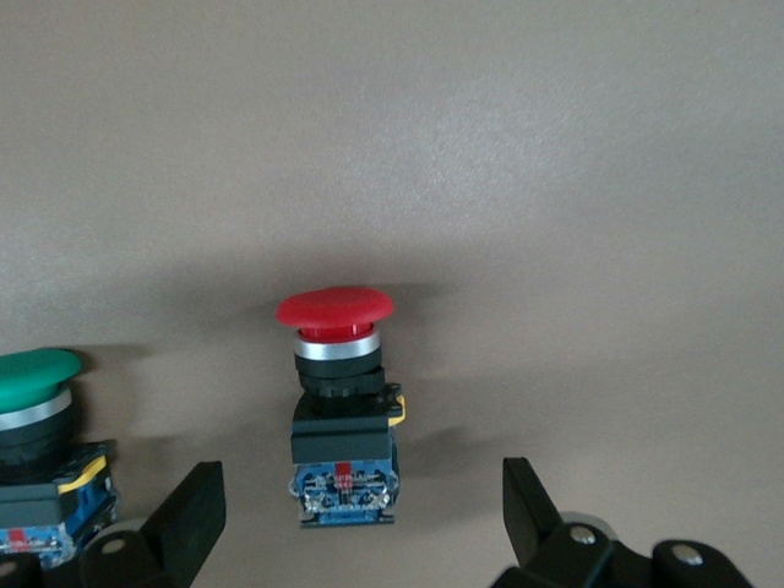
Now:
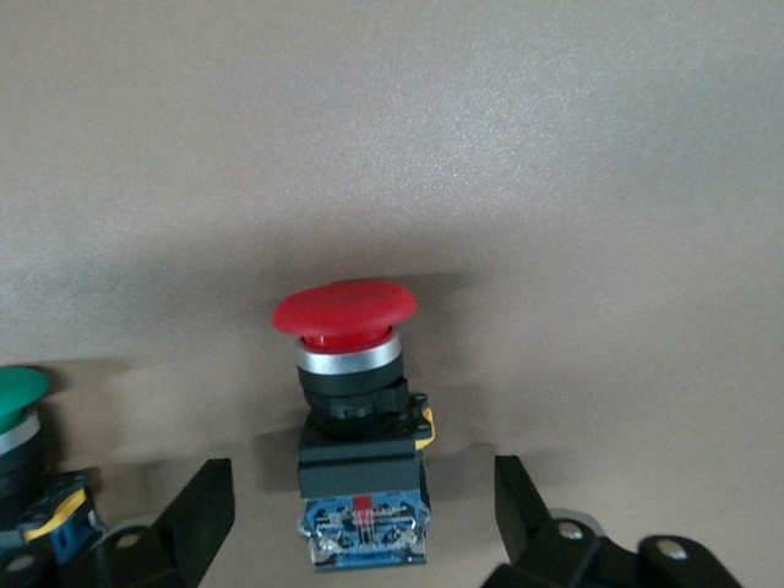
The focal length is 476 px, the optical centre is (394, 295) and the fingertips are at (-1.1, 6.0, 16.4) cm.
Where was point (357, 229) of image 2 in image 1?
[348, 244]
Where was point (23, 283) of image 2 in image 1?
[64, 278]
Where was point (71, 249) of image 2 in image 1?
[107, 251]
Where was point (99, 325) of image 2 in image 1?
[126, 316]
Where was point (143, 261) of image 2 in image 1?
[168, 263]
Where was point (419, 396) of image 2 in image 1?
[394, 385]
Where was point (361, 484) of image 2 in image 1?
[342, 453]
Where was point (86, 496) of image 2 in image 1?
[106, 463]
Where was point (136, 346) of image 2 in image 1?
[156, 335]
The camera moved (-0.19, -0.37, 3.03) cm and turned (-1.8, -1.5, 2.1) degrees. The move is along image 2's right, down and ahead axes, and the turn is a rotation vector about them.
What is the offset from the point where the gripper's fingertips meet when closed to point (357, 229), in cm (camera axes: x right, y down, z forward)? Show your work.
Match in image 1: (348, 244)
Lens distortion: small
Without the rotation = (348, 244) rotated by (1.8, 1.5, -2.1) degrees = (358, 230)
Disparity in x = 358 - 357 = 1 px, too small to triangulate
Depth ≈ 14.6 cm
Right of the camera = (x - centre x) × depth / focal length = (357 - 394) × 14.6 / 476 = -1.1 cm
Down from the camera = (y - centre y) × depth / focal length = (229 - 295) × 14.6 / 476 = -2.0 cm
From the fingertips = (right, down, depth) - fingertips = (-1.1, -2.0, 14.6) - (-1.1, 6.0, 16.4) = (0.0, -8.0, -1.8) cm
Between the fingers? no
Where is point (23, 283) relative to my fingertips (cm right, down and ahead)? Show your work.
Match in image 1: (64, 278)
Lens distortion: small
Without the rotation = (64, 278) rotated by (1.8, 1.5, -2.1) degrees = (81, 275)
Disparity in x = 81 - 23 = 58 px
Pixels from centre = 81 - 394 = -313 px
Depth = (focal length × move right - pixels from centre × move ahead) / disparity = (476 × (-0.19) - (-313) × 3.03) / 58 = (-90.44 - (-948.39)) / 58 = 857.95 / 58 = 14.8 cm
Right of the camera ≈ -11.7 cm
Down from the camera ≈ -0.4 cm
From the fingertips = (right, down, depth) - fingertips = (-11.7, -0.4, 14.8) - (-1.1, 6.0, 16.4) = (-10.6, -6.4, -1.6) cm
Between the fingers? no
